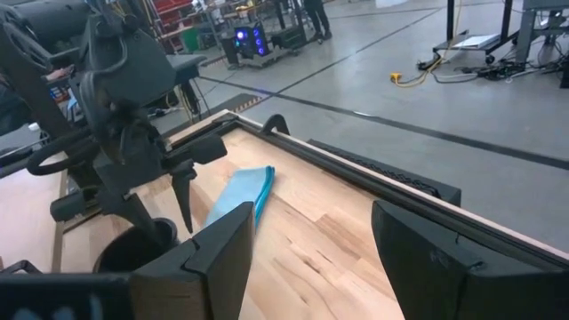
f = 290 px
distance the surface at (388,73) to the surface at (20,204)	3.4 m.
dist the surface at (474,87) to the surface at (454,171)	1.2 m.
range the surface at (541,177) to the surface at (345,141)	1.2 m.
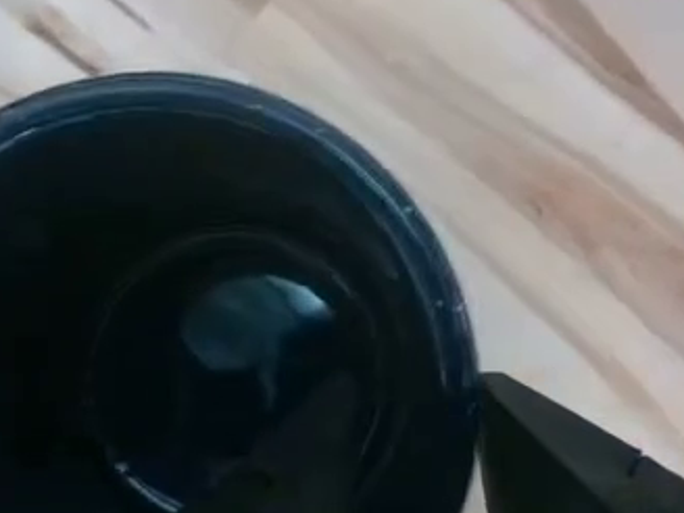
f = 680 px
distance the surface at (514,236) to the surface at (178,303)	0.1 m.
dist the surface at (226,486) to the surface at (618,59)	0.2 m.
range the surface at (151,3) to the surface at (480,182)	0.1 m.
